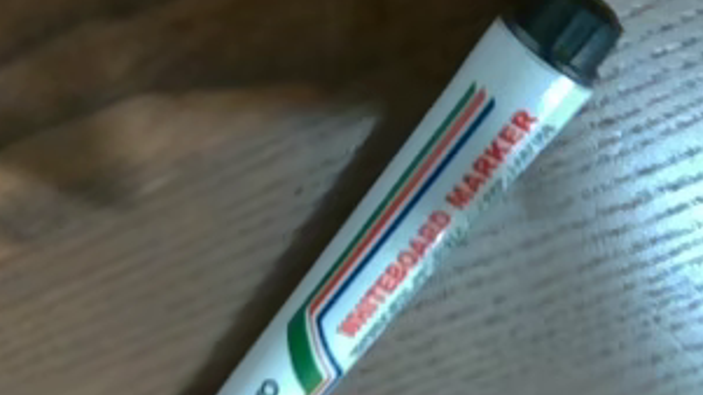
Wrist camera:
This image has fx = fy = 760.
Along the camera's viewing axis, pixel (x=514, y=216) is 12.3 cm out.
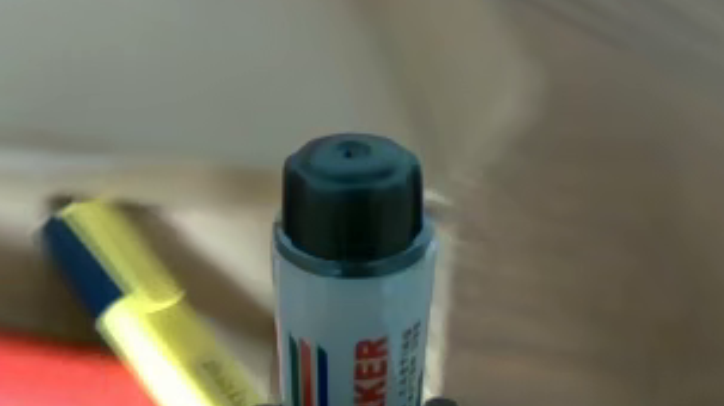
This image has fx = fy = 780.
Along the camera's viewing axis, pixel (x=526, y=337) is 33.3 cm out.
